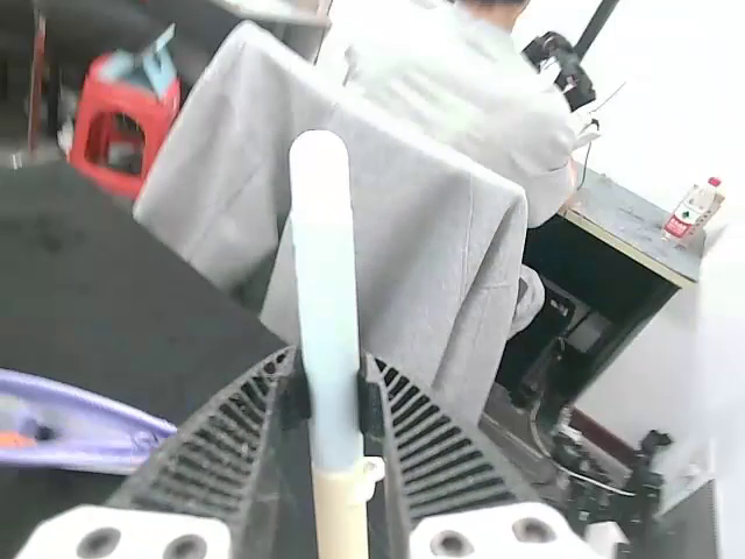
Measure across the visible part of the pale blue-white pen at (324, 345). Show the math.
Real span ≈ 1.4 cm
Endpoints: (301, 348), (358, 343)
Span in the image = √((358 − 301)² + (348 − 343)²) = 57 px
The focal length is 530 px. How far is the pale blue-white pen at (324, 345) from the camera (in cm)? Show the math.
Depth = focal length × real span ÷ span in the image = 530 × 1.4 ÷ 57 = 13.0 cm
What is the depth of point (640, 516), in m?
1.399
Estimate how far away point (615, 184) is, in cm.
183.4
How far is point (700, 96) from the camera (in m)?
1.676
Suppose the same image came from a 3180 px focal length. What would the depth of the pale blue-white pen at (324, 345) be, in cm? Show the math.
Depth = focal length × real span ÷ span in the image = 3180 × 1.4 ÷ 57 = 78.1 cm
